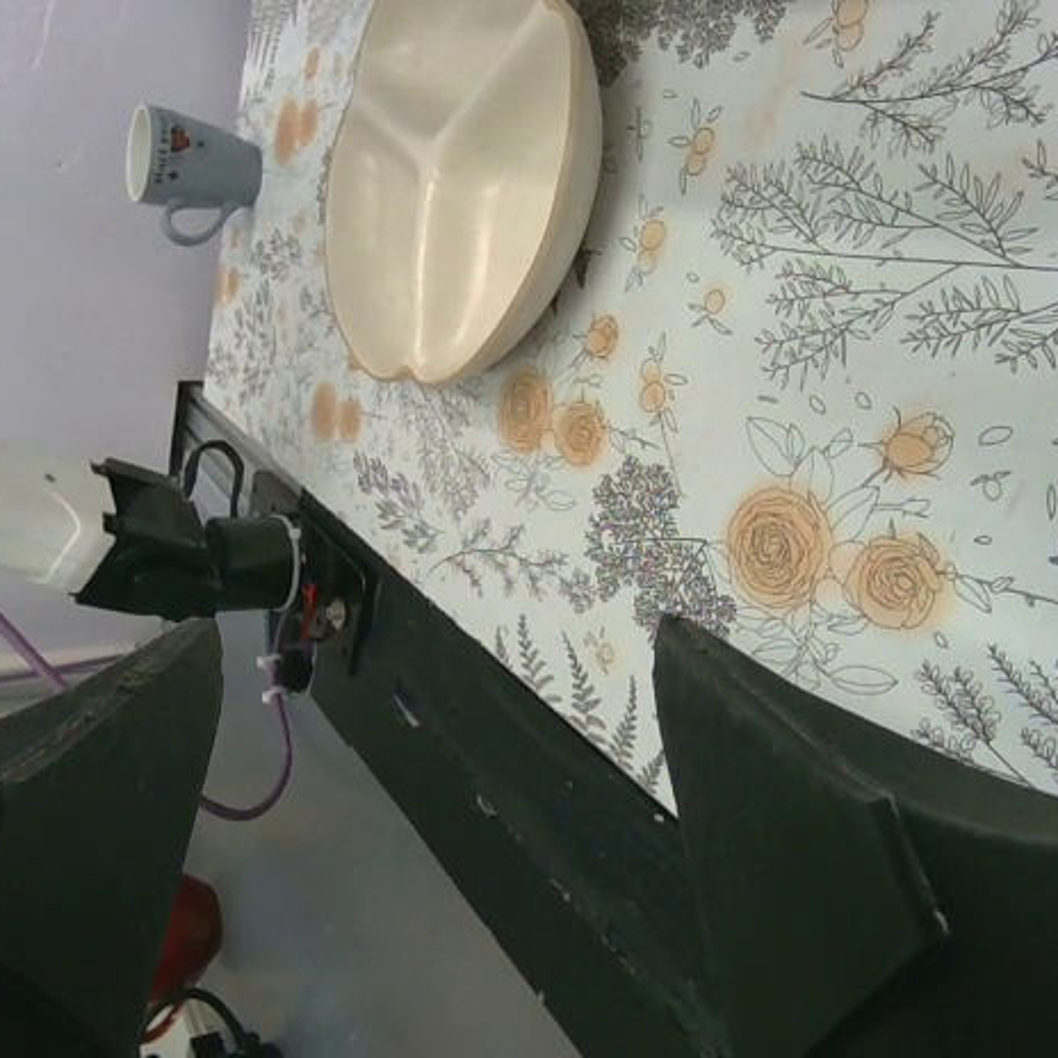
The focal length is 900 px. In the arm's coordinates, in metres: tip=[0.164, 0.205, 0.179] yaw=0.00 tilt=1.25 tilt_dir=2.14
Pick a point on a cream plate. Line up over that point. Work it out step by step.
Cream plate: at (468, 151)
Where the gripper would land: (975, 612)
Gap right in the image ≈ -0.189 m
Gap up in the image ≈ 0.192 m
Image right, in the arm's axes = (cos(yaw), sin(yaw)) = (cos(0.00), sin(0.00)) = (1.000, 0.000)
Image up, in the arm's axes = (-sin(yaw), cos(yaw)) = (0.000, 1.000)
Move = gap right × image right + gap up × image up = -0.189 × (1.000, 0.000) + 0.192 × (0.000, 1.000) = (-0.189, 0.192) m
New position = tip + move = (0.164, 0.205) + (-0.189, 0.192) = (-0.025, 0.397) m
Distance to move = √((-0.189)² + 0.192²) = 0.269 m
Lined up before the move (within 0.02 m)? 0.269 ≥ 0.02, so no
